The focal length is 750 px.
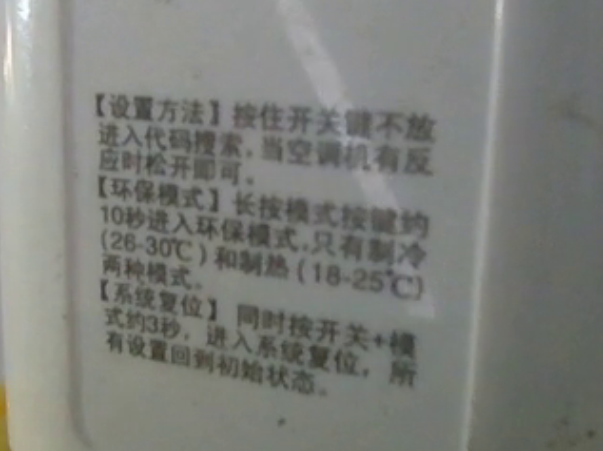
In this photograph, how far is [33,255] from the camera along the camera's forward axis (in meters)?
0.063

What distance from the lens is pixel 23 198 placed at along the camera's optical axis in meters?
0.062

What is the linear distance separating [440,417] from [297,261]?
1.5cm

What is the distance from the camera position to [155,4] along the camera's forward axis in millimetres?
54

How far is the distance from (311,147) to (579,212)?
0.018 meters

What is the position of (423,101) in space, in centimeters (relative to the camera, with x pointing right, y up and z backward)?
(0.8, 0.8, -4.9)

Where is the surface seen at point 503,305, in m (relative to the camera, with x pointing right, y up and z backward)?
(0.013, -0.005, -0.051)

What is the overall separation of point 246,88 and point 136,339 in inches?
0.87

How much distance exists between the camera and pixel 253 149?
0.177 feet

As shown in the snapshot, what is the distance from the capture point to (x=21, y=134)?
6.1cm

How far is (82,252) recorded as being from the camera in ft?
0.198

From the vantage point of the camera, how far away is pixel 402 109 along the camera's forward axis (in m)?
0.050

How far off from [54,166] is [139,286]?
1.2cm

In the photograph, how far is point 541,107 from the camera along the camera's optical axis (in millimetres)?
47

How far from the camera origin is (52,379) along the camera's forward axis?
0.064 metres

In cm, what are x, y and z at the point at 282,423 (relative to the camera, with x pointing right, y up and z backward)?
(-0.1, -1.5, -5.7)

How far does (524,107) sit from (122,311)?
3.4cm
